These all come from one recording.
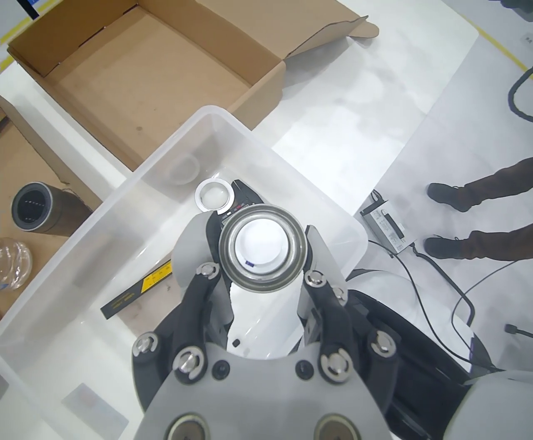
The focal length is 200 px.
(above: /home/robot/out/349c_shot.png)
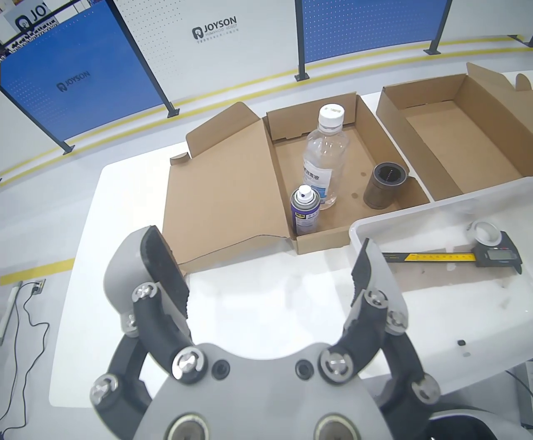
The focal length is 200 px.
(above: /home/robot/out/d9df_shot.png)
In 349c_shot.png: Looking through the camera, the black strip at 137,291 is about 235 mm away.
